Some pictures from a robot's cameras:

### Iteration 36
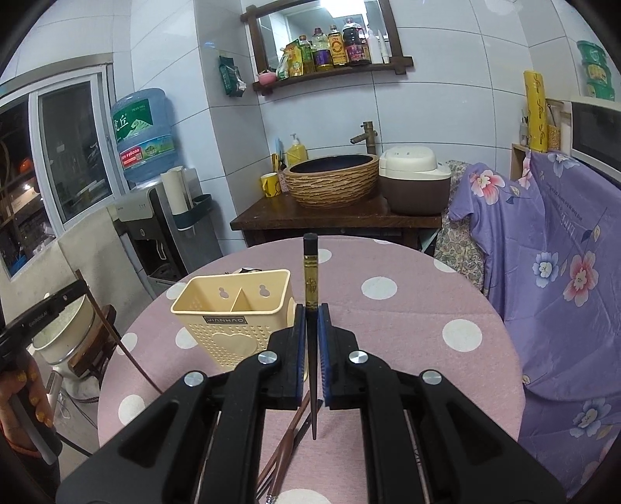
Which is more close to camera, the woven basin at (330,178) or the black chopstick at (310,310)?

black chopstick

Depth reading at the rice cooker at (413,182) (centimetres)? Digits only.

61.2


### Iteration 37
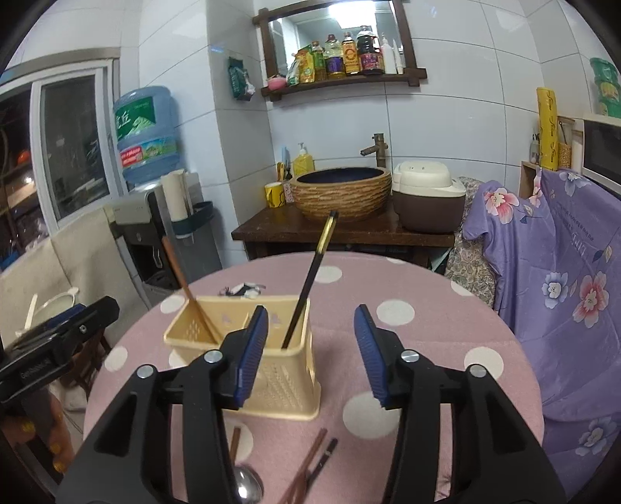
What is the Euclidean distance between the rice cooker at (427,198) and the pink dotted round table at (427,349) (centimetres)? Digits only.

41.8

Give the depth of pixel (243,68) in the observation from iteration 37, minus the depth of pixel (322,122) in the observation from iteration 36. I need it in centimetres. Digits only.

-25.7

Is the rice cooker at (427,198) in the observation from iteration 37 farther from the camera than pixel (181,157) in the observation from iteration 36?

no

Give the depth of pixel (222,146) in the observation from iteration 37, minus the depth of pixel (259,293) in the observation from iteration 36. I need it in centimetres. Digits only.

50.8

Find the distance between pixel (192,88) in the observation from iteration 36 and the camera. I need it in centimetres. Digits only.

71.7

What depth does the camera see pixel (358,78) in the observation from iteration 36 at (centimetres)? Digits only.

87.8

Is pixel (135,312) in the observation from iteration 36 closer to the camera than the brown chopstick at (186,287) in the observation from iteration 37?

no

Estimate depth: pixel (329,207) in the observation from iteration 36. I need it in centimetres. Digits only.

83.8

